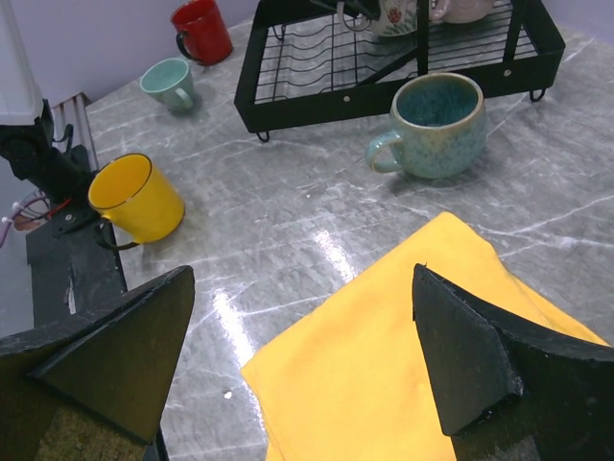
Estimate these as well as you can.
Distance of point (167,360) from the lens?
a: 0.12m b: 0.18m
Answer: a
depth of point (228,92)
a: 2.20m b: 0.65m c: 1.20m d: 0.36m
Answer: b
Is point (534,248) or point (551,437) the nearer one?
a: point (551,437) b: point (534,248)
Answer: a
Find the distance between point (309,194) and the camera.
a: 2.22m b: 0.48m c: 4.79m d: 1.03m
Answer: b
